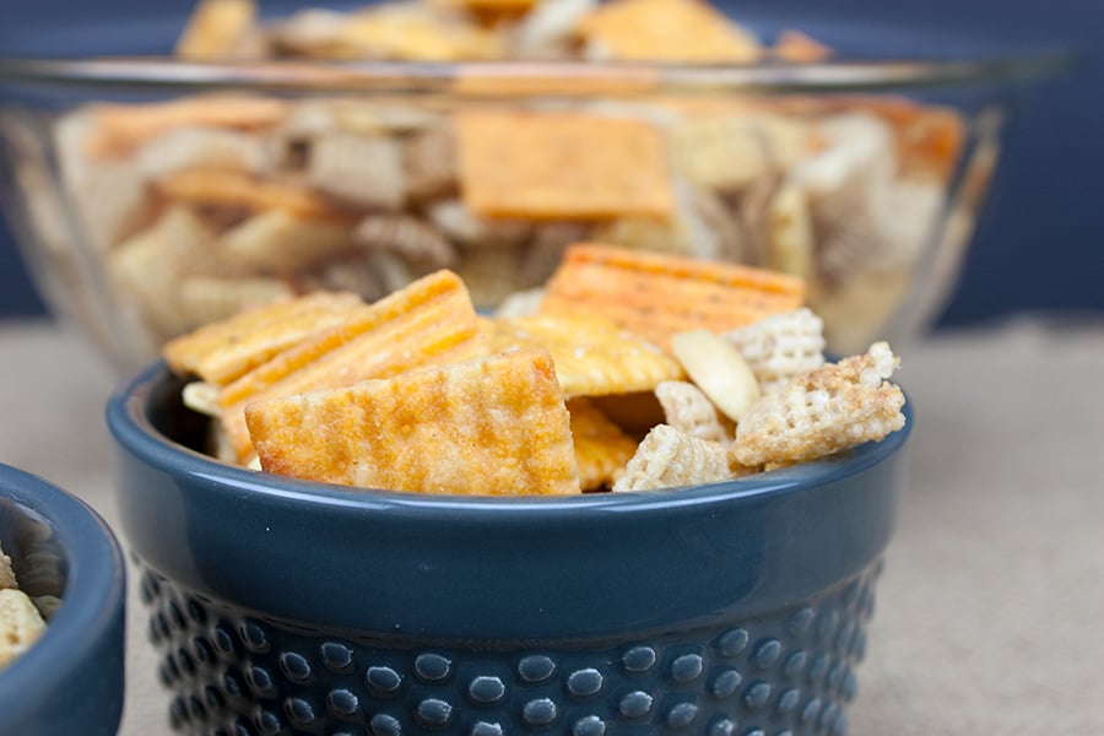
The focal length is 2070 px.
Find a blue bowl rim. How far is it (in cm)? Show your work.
Position in the image: (414, 502)
Edge pixels: (113, 434), (892, 453)
Span in pixels = √((892 − 113)² + (453 − 434)²) = 779 px
Real span ≈ 9.4 cm
Distance = focal length × real span / span in pixels = 2070 × 9.4 / 779 = 25.0 cm
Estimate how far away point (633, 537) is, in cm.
24.5
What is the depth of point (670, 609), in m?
0.25
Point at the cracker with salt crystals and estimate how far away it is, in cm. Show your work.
Position in the image: (429, 431)
Edge pixels: (250, 436), (569, 426)
Span in pixels = √((569 − 250)² + (436 − 426)²) = 319 px
Real span ≈ 3.9 cm
Distance = focal length × real span / span in pixels = 2070 × 3.9 / 319 = 25.3 cm
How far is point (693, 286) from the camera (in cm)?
31.2
